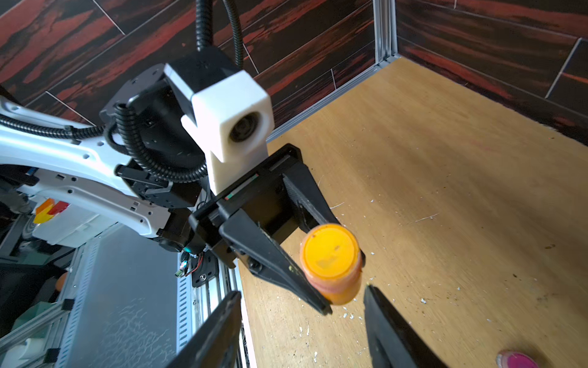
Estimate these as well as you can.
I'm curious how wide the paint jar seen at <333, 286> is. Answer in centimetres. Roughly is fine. 3 centimetres.
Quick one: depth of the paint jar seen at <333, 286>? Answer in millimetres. 110 millimetres.
